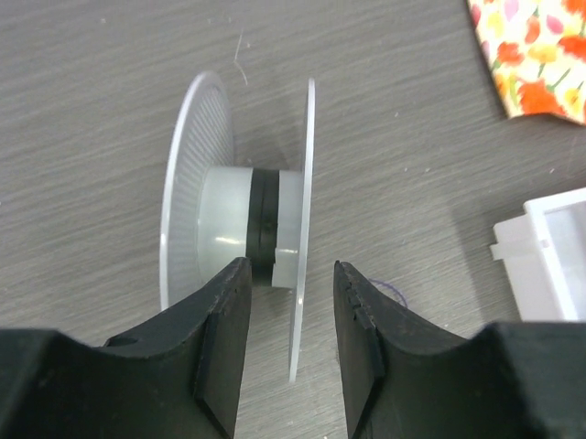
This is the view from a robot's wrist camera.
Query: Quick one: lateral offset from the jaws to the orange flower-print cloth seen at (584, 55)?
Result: Should be 11 inches right.
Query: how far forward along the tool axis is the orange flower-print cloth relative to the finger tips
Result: Something like 11 inches.
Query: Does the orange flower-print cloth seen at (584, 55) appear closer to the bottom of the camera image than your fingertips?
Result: No.
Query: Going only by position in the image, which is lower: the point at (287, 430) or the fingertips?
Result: In the image, the point at (287, 430) appears lower than the fingertips.
